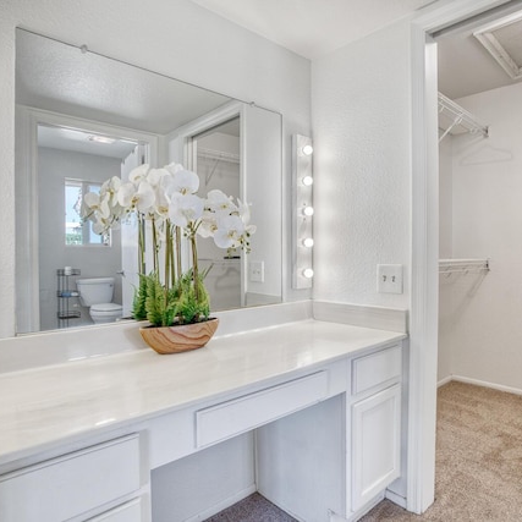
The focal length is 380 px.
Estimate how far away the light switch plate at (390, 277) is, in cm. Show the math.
Endpoints: (390, 264), (390, 294)
Actual span ≈ 13.4 cm
Span in the image = 294 − 264 = 30 px
Depth = focal length × actual span ÷ span in the image = 380 × 13.4 ÷ 30 = 169.7 cm
